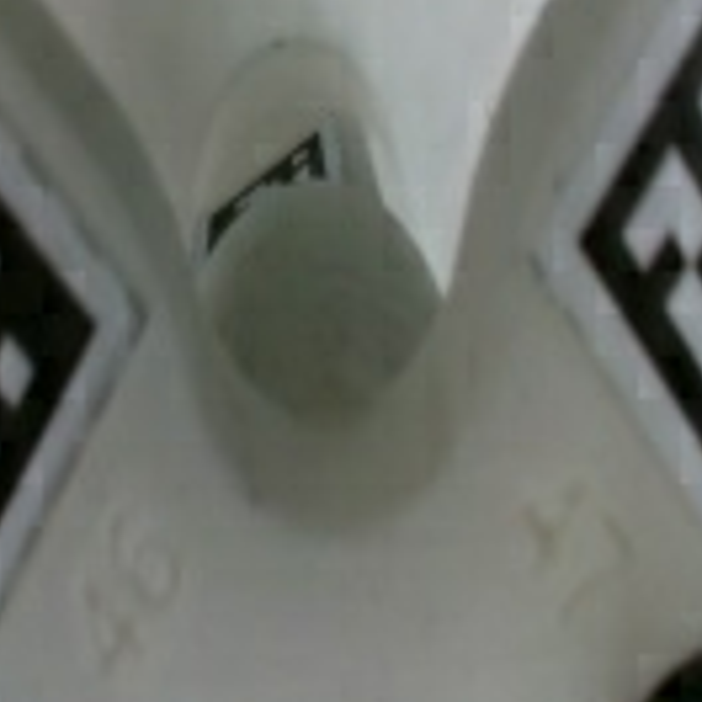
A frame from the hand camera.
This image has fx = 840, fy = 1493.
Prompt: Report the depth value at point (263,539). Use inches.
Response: Roughly 2.6 inches.

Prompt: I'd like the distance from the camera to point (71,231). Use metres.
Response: About 0.058 metres.

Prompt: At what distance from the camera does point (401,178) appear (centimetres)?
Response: Estimated at 17.9 centimetres.

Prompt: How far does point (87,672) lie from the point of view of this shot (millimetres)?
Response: It's roughly 67 millimetres from the lens.

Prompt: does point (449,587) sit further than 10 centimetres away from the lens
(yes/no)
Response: no

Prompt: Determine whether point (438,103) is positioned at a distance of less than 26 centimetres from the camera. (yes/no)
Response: yes

